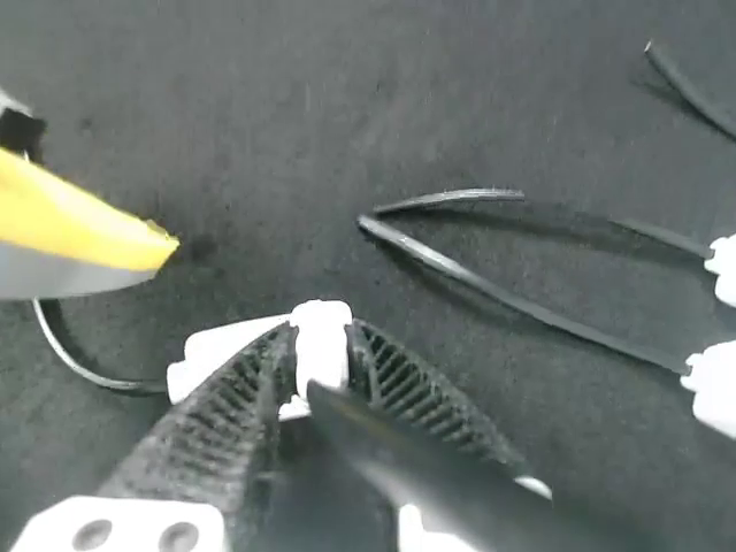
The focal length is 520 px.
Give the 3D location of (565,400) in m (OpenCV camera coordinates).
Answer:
(0.070, 0.046, 0.180)

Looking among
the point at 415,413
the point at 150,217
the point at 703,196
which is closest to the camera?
the point at 415,413

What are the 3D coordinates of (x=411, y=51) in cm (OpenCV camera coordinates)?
(2.1, -9.1, 21.9)

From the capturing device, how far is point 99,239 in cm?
11.2

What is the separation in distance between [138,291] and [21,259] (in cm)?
8.3

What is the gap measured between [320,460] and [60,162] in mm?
141

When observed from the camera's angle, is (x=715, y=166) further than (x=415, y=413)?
Yes

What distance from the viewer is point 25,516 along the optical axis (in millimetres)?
155

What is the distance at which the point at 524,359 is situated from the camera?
0.183m

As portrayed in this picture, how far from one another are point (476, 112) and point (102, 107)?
14.6 centimetres

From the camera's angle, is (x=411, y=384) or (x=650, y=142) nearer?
(x=411, y=384)

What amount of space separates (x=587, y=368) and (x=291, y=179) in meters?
0.127

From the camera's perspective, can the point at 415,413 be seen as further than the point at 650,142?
No

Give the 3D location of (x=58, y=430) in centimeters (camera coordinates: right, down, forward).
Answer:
(-9.4, 5.1, 16.4)

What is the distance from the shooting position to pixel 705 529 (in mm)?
171

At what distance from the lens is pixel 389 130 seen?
0.207 m

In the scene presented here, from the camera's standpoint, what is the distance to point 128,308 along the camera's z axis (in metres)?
0.177

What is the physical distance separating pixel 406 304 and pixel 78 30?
0.170 m

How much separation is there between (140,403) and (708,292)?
8.14 inches

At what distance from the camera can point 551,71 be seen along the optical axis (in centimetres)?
22.3

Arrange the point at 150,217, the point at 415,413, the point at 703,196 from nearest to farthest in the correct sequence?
the point at 415,413, the point at 150,217, the point at 703,196

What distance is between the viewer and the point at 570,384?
0.597 feet

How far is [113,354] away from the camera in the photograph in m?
0.172
